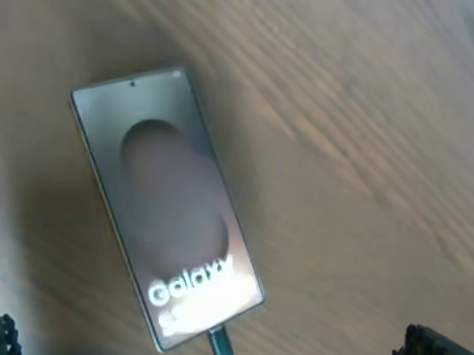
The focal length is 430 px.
the phone aperture needed - 0.075 m
the phone max extent - 0.162 m
